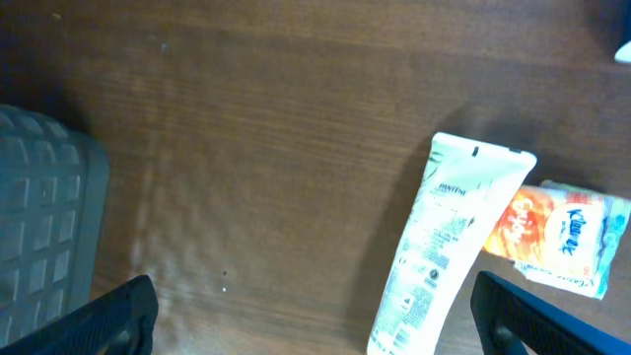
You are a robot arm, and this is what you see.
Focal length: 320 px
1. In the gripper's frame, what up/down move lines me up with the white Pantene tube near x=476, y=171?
down: 2.5 cm
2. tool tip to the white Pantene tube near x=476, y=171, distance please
approx. 18.3 cm
